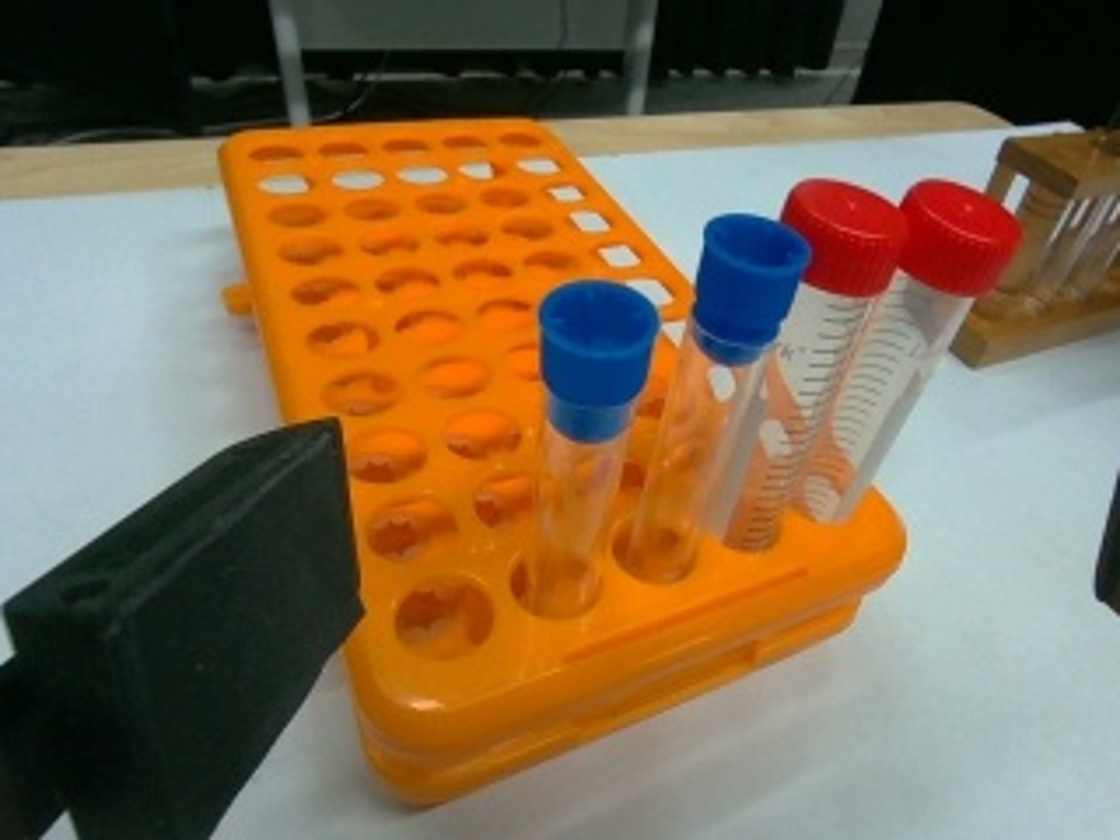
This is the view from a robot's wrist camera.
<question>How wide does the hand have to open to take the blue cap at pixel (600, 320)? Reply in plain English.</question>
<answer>About 0.014 m.</answer>
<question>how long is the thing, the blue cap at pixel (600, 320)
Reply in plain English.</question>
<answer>That's around 0.022 m.</answer>
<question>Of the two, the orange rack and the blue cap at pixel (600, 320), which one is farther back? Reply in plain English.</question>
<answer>Farther: the orange rack</answer>
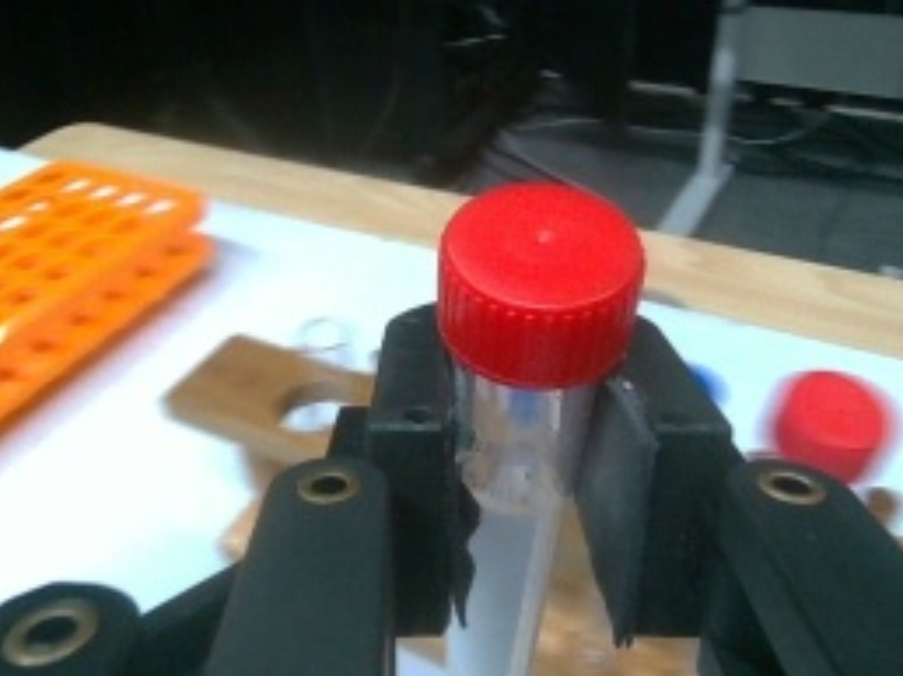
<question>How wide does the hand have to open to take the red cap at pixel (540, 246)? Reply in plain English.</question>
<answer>About 0.020 m.</answer>
